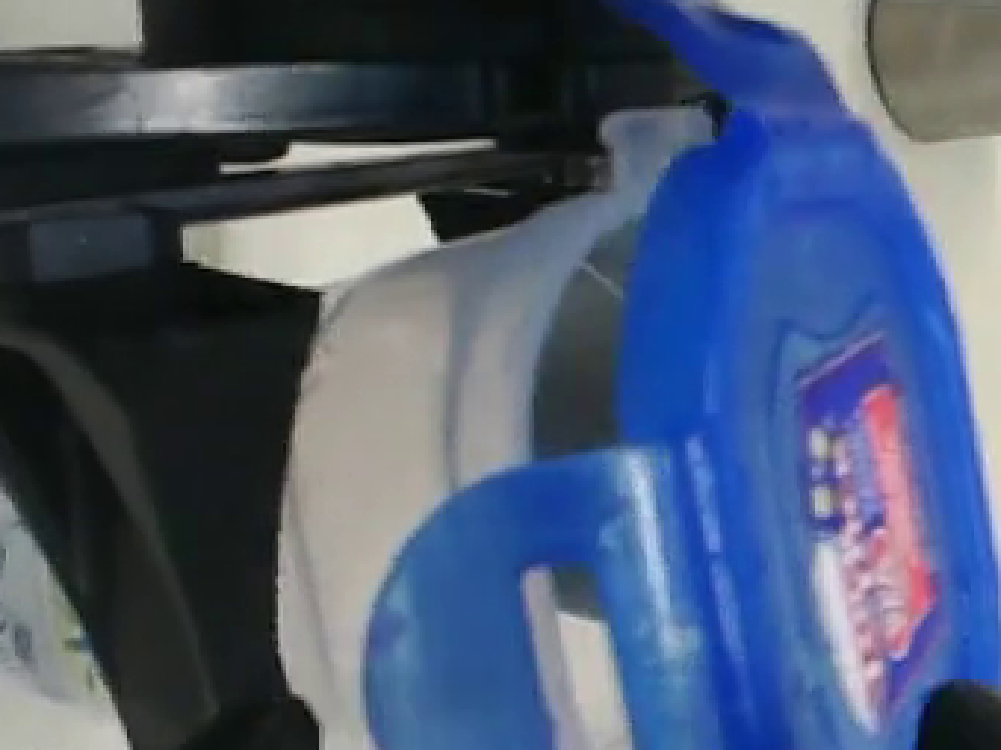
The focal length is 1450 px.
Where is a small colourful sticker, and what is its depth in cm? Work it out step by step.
Location: (875, 571)
Edges: (832, 362), (896, 696)
Size in the image = √((896 − 832)² + (696 − 362)²) = 340 px
True size ≈ 3.3 cm
Depth = focal length × true size / size in the image = 1450 × 3.3 / 340 = 14.1 cm
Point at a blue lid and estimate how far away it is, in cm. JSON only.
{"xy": [783, 541], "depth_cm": 12.5}
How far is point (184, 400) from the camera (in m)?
0.152
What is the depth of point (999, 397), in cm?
56.5
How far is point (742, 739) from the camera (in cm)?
11.4
